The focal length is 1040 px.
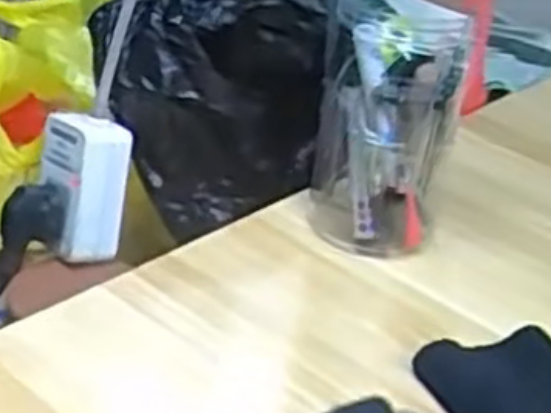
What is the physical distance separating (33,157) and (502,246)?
1.217 feet

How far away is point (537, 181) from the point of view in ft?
2.450

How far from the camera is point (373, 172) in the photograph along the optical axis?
0.634 metres

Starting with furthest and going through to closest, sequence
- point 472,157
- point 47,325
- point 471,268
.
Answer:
point 472,157, point 471,268, point 47,325

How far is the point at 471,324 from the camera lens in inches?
23.37

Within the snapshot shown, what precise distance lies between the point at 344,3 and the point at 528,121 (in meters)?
0.304

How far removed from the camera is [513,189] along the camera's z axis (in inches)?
29.10

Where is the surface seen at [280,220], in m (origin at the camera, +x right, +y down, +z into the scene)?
(0.004, 0.009, 0.676)

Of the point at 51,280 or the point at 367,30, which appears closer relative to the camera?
the point at 367,30

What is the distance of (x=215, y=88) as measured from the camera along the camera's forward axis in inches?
26.31

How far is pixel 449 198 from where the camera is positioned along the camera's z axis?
2.372 feet

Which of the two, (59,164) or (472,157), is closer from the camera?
(59,164)

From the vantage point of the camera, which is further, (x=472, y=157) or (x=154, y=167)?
(x=472, y=157)

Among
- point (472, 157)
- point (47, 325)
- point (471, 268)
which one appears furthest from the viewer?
point (472, 157)

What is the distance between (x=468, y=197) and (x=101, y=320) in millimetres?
280

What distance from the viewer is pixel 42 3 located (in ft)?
3.080

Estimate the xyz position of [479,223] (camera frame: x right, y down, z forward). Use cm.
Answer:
(13.8, 1.1, 70.5)

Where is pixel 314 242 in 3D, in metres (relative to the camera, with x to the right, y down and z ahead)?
(0.025, 0.022, 0.656)

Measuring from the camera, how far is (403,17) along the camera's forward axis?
2.012 ft

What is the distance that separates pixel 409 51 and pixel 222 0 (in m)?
0.134

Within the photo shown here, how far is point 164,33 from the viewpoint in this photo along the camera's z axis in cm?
64.3

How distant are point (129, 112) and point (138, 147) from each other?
2.4cm

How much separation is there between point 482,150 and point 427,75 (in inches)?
7.35
